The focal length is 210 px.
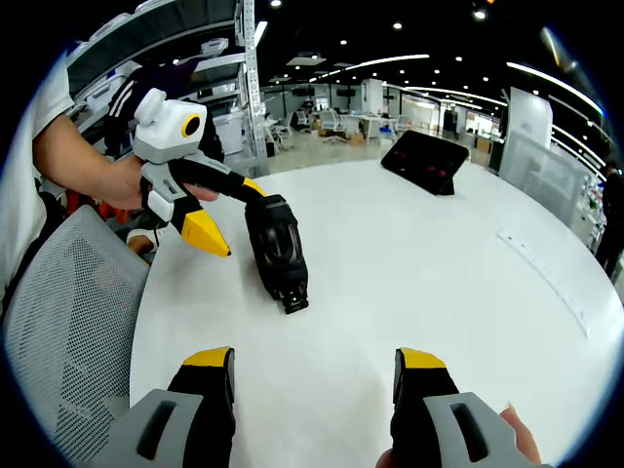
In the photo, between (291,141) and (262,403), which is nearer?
(262,403)

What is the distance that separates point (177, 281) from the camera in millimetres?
230

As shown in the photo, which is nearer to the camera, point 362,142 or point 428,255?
point 428,255

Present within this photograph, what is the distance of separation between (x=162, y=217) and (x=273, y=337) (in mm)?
146

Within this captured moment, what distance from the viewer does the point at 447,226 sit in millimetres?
286

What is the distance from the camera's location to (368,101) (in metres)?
4.404

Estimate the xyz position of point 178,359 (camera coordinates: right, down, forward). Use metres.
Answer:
(-0.130, 0.106, 0.145)

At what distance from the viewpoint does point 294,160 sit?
3.062 meters

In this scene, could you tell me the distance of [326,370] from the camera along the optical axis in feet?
0.473

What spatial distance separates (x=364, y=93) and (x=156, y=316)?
6220mm

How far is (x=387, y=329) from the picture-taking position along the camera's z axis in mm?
168

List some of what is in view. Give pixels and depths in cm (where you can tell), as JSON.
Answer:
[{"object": "tape measure", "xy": [275, 249], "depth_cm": 17.7}, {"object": "mesh chair", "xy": [68, 312]}]

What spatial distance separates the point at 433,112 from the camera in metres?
4.088

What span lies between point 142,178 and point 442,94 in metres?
6.835

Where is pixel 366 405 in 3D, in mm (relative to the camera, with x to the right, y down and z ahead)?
(38, 116, 117)

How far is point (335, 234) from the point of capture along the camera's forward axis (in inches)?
11.19

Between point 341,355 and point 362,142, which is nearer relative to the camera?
point 341,355

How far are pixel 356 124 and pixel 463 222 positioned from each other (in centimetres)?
472.7
